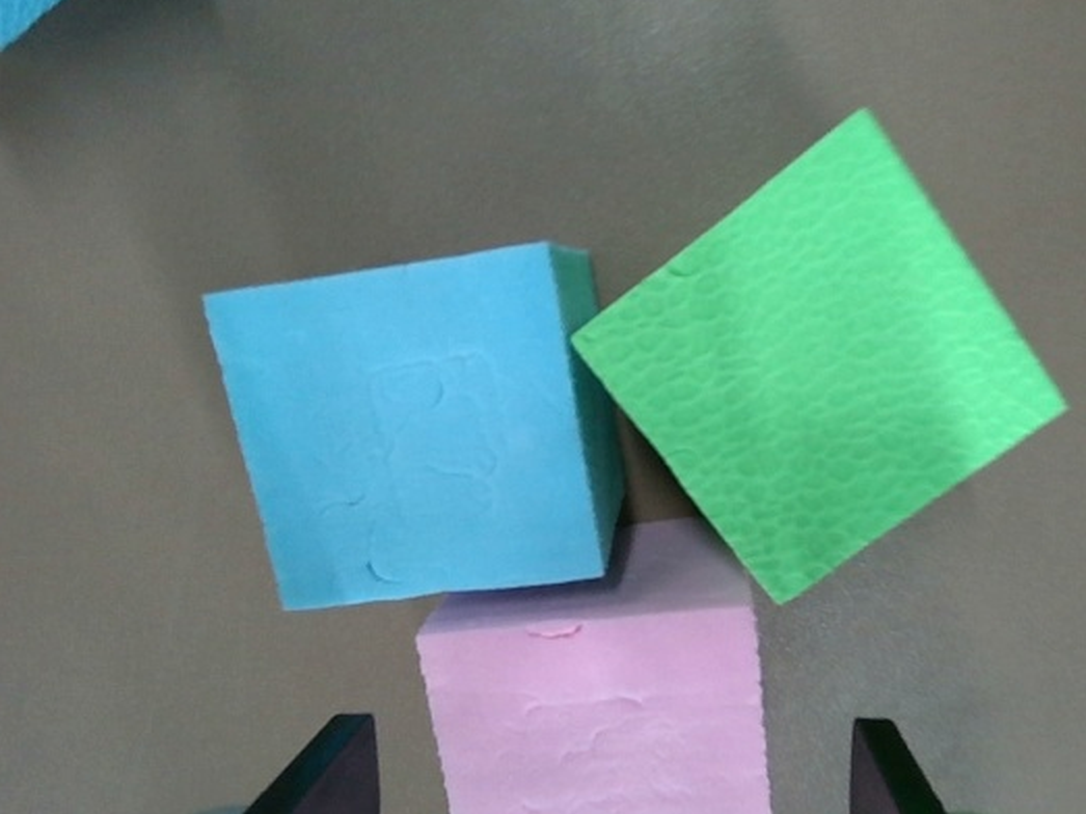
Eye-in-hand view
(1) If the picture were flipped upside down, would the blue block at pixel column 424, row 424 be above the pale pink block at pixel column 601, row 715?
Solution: no
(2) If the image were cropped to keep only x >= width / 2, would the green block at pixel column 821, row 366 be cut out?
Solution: no
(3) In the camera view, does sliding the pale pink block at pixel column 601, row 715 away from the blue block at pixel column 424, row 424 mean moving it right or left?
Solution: right
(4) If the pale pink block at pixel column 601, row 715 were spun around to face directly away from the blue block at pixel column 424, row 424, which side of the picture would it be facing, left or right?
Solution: right
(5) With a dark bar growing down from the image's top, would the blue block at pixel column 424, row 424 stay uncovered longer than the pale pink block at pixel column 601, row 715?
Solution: no
